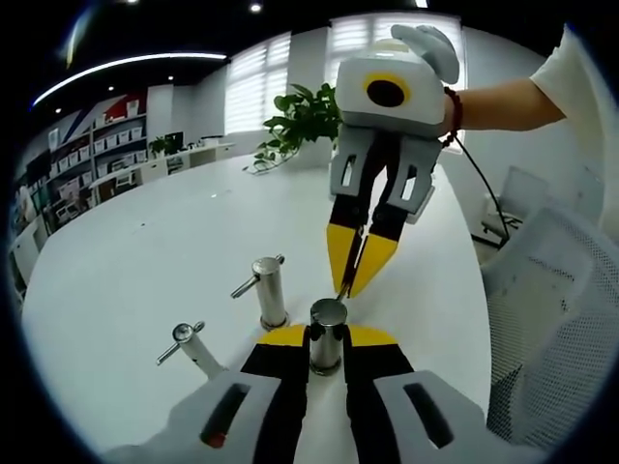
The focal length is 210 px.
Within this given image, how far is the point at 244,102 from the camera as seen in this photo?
2.937 meters

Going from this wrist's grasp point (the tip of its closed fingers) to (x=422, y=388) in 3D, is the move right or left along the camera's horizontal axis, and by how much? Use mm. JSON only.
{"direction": "right", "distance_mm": 29}

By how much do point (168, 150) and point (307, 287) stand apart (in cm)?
349.4

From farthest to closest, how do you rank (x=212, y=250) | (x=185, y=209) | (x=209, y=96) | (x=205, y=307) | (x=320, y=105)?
(x=209, y=96), (x=320, y=105), (x=185, y=209), (x=212, y=250), (x=205, y=307)

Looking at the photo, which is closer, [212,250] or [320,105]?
[212,250]

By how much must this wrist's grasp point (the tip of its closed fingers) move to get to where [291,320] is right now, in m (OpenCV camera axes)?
(-0.032, 0.017, 0.054)

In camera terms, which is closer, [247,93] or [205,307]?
[205,307]

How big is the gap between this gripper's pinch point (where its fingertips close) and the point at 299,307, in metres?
0.073

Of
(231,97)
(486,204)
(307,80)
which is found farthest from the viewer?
(231,97)

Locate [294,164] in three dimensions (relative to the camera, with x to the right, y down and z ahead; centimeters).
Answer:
(-12.1, -29.4, 80.5)

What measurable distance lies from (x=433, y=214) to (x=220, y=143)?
160.56 inches

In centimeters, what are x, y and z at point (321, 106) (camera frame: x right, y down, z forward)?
(-0.8, -50.3, 68.3)

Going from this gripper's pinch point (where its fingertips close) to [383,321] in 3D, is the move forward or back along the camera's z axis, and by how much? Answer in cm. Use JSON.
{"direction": "forward", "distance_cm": 5.4}

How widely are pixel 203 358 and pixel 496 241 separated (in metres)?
2.688

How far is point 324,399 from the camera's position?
0.106 m

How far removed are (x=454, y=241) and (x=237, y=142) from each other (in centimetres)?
395.7

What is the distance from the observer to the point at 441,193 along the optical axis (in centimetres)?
59.5

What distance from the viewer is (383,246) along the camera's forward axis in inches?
4.99

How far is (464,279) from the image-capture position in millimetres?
219

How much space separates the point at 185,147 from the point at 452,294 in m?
3.907

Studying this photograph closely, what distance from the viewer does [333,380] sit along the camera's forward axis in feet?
0.395

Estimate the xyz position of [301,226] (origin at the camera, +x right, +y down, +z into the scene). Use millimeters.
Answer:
(-36, -15, 328)

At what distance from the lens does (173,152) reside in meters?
2.423

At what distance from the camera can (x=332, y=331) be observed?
0.334ft

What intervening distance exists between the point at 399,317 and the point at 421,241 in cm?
17.1

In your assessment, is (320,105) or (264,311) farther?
(320,105)

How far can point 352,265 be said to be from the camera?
0.137 meters
